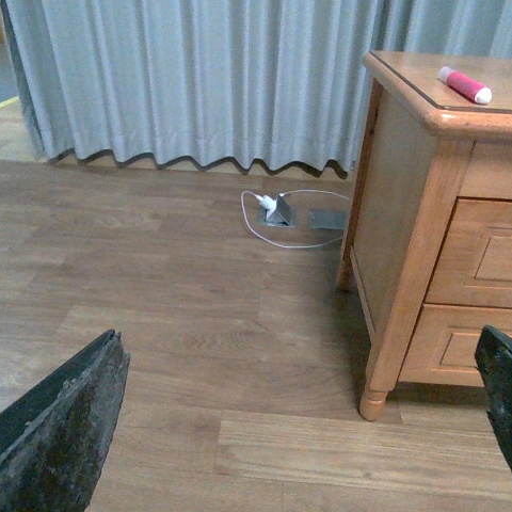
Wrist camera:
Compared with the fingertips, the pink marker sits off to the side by 212 mm right.
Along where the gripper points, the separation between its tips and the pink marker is 380 mm.
